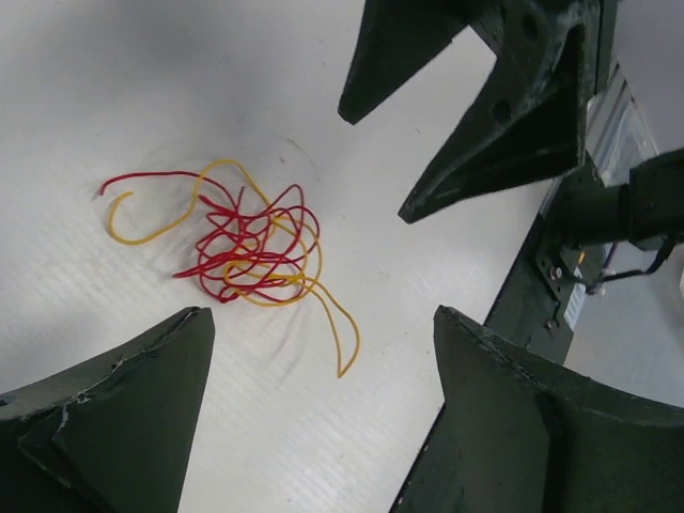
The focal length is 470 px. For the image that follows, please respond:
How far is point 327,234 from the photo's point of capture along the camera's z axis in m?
0.318

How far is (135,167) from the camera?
243 millimetres

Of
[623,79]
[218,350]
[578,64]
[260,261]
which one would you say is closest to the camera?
[578,64]

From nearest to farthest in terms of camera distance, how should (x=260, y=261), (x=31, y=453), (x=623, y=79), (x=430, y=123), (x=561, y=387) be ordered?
(x=31, y=453) → (x=561, y=387) → (x=260, y=261) → (x=430, y=123) → (x=623, y=79)

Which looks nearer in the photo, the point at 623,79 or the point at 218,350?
the point at 218,350

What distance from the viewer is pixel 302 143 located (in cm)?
31.2

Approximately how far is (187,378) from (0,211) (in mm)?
151

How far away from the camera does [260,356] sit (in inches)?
10.93

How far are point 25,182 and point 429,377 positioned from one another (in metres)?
0.298

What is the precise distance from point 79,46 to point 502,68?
20.7 cm

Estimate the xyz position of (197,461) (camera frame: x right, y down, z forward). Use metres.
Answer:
(-0.079, 0.111, 0.248)

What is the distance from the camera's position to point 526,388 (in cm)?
8.3

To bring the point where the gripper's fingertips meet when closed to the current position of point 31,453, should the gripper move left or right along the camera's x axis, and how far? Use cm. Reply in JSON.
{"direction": "left", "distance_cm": 3.4}

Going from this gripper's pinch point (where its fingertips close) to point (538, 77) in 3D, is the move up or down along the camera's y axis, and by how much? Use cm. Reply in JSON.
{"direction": "up", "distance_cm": 7.5}

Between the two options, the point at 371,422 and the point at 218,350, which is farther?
the point at 371,422

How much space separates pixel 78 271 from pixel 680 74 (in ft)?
2.538

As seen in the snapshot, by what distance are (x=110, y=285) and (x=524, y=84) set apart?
0.671 feet

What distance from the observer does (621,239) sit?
19.15 inches

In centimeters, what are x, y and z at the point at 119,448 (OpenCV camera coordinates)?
(-4.0, 3.5, 8.2)

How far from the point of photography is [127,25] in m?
0.247

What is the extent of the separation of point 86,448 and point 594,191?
538mm

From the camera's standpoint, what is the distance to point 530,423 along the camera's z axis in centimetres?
8.0

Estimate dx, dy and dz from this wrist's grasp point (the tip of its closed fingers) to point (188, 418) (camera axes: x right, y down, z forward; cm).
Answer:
(-3.5, 2.4, -2.6)

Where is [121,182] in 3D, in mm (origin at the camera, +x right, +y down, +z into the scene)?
(-115, -39, 238)

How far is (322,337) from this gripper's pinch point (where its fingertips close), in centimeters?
16.2

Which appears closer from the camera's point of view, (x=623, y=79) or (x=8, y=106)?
(x=8, y=106)

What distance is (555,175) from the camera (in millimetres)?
201
